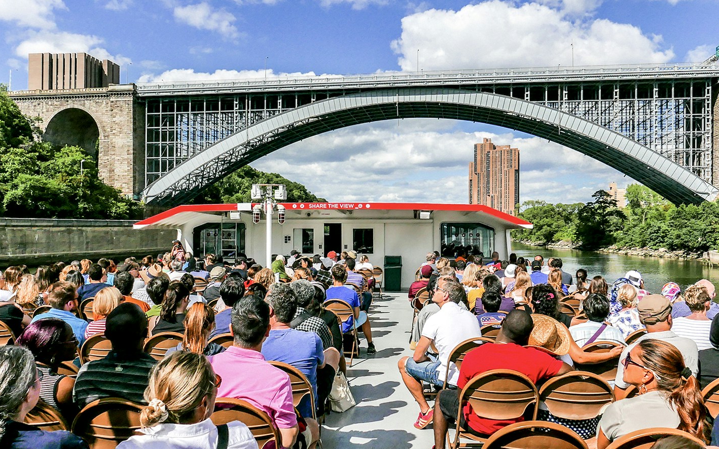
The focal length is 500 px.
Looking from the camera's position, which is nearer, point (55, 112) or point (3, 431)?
point (3, 431)

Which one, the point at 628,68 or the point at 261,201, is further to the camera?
the point at 628,68

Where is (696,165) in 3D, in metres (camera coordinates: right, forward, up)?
(30.19, 44.70, 5.24)

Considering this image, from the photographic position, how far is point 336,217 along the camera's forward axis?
17450mm

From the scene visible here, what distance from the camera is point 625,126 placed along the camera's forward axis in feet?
146

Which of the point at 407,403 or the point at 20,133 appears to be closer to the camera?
the point at 407,403

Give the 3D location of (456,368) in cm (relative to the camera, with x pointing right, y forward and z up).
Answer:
(85, 435, -127)

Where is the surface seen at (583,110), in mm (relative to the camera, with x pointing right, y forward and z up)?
(20640, 45854, 10470)

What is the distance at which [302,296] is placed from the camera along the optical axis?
5403mm

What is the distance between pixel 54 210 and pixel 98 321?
1271 inches

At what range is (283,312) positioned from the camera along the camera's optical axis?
4118mm

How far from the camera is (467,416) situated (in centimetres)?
351

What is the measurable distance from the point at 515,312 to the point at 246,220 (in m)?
15.3

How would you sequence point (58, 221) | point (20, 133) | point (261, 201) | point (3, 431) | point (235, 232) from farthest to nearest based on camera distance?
point (20, 133) > point (58, 221) > point (235, 232) > point (261, 201) > point (3, 431)

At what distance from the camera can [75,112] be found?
163ft

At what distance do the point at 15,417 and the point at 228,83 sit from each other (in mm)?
46560

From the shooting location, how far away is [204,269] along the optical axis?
1314 cm

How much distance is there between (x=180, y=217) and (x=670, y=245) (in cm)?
5248

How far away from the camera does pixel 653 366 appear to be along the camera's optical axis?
2.69 m

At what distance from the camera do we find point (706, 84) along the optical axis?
142ft

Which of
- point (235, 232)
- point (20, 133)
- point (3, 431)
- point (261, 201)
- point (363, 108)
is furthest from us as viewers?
point (363, 108)

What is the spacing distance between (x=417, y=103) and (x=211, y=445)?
47.7 meters

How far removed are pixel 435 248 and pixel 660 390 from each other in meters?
14.4
